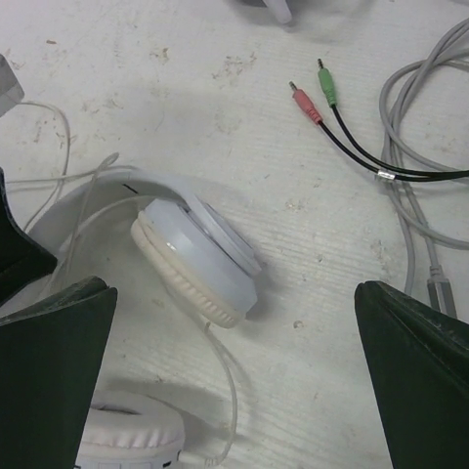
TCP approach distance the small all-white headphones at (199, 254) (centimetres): 6.2
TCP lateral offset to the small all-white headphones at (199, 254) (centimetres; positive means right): -2.0
